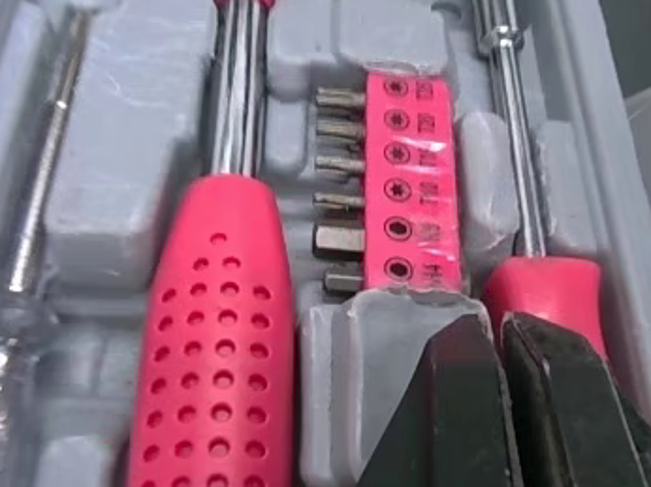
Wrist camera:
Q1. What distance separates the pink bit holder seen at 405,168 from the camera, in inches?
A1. I'd say 4.9 in.

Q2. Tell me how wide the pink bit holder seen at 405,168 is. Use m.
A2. It measures about 0.016 m.

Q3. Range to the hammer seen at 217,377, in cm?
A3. 9.9 cm from the camera.

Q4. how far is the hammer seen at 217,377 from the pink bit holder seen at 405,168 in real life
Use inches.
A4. About 1.9 in.

